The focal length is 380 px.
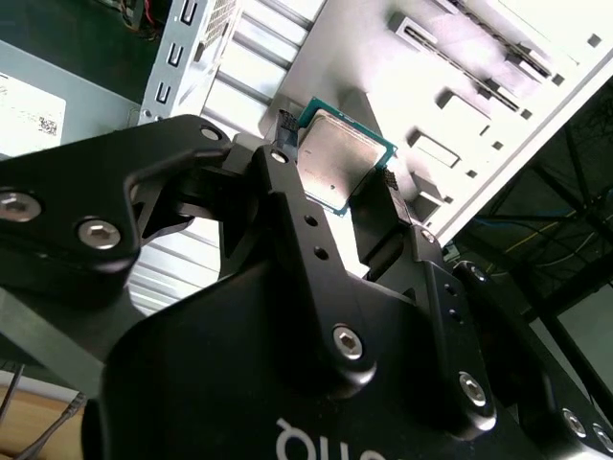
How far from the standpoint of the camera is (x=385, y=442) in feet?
0.209

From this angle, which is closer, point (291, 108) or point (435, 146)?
point (291, 108)

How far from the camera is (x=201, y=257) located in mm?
502

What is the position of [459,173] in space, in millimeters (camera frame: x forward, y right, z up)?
(424, 173, 61)

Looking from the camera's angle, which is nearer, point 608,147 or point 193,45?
point 193,45

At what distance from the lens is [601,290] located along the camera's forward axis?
4.012 feet

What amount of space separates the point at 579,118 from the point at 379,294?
1.489 m

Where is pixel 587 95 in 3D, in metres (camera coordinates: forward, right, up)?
(0.377, 0.284, 0.134)

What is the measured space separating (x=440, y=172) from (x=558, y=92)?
136mm

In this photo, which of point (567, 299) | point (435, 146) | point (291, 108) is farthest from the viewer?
point (567, 299)

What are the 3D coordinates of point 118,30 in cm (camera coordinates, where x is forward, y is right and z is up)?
(32.1, -16.0, 16.9)

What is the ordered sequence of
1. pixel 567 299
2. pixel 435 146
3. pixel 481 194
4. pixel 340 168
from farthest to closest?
1. pixel 567 299
2. pixel 481 194
3. pixel 435 146
4. pixel 340 168

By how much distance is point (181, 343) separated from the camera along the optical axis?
0.061 m

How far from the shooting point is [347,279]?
0.082 m

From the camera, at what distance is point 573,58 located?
358 mm

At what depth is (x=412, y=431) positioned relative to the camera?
68 mm

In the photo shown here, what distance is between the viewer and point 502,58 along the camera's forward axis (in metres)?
0.351

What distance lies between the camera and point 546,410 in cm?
8.8

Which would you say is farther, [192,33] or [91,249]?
[192,33]

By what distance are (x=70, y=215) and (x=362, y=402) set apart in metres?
0.061

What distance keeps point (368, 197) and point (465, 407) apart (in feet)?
0.311

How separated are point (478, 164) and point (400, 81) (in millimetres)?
137

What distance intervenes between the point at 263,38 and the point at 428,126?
18.4 centimetres
